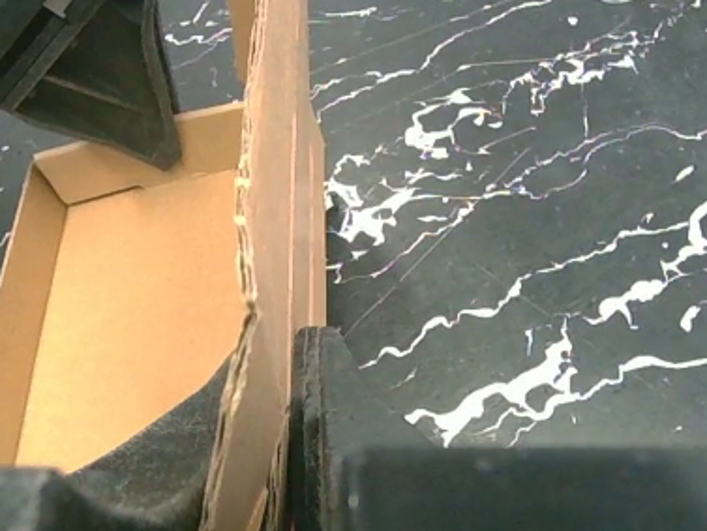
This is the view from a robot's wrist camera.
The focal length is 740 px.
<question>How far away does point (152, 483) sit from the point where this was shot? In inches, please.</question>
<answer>2.8 inches</answer>
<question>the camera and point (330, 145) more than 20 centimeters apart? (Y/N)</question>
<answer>Y</answer>
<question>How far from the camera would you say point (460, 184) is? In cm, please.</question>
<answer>33.9 centimeters</answer>
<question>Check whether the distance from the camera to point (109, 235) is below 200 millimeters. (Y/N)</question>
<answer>N</answer>
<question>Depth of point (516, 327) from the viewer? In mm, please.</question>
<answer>304 millimeters</answer>
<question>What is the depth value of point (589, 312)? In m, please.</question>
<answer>0.303 meters</answer>
